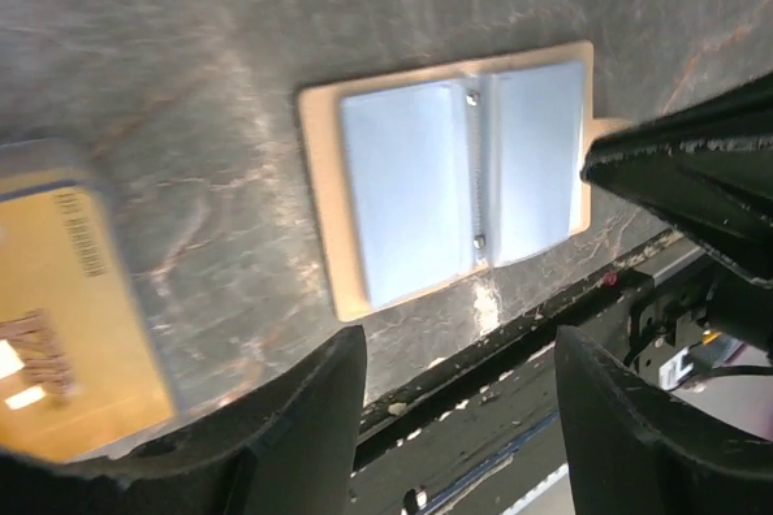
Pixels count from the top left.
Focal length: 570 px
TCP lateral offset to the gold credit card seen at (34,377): Left by 12 centimetres
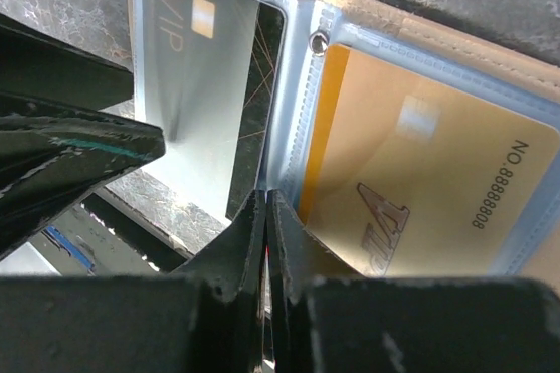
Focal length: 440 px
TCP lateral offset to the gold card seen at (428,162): Right by 4 centimetres
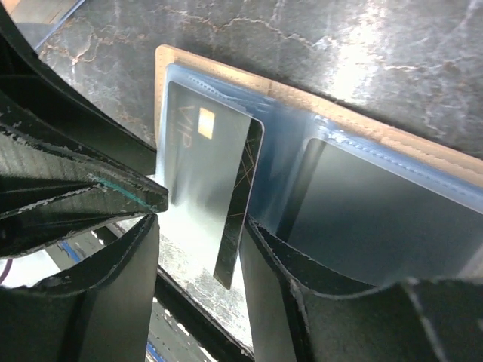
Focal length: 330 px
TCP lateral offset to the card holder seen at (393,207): Right by 6 centimetres
